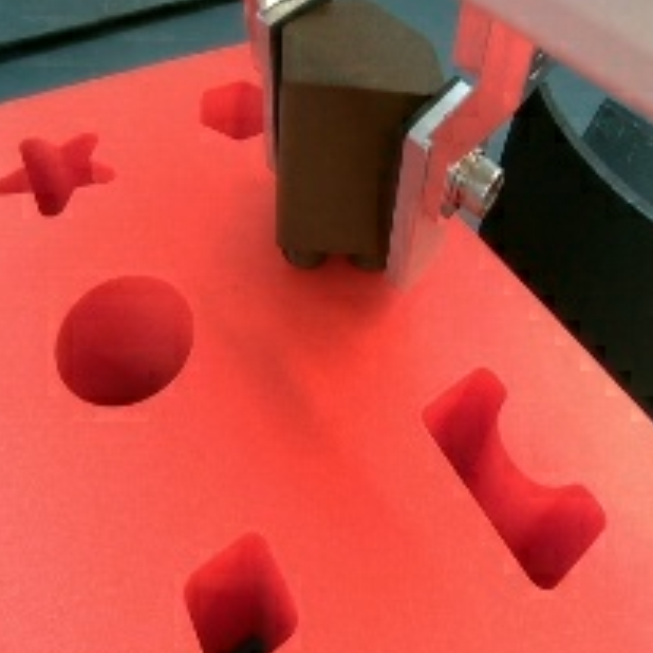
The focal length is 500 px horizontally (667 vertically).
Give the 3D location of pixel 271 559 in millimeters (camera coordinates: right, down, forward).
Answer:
(-12, 37, 107)

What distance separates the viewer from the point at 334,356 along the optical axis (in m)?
0.13

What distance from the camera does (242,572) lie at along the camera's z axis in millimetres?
113

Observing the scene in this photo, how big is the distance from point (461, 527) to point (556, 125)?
0.13 m

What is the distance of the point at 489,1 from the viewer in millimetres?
71

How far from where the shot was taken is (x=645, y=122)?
253 mm

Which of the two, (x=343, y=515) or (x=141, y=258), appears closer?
(x=343, y=515)

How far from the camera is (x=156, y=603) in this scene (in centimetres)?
9.8

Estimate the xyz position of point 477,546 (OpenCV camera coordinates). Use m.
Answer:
(0.033, 0.036, 0.112)

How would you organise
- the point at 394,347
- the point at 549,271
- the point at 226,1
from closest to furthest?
the point at 394,347
the point at 549,271
the point at 226,1

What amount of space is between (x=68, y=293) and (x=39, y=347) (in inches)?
0.58

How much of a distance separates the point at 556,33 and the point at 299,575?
8.7 cm

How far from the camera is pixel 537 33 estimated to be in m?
0.07

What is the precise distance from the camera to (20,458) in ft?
0.36

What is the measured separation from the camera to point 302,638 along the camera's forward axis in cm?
9.8

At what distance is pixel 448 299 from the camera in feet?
0.49

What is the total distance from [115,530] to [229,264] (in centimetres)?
6.6

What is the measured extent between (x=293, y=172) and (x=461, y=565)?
0.258 feet

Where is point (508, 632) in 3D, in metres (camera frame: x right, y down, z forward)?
(0.037, 0.047, 0.103)

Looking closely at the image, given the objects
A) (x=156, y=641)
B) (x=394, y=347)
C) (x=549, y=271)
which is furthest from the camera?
(x=549, y=271)

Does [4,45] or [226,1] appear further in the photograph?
[226,1]

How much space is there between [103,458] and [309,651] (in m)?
0.06
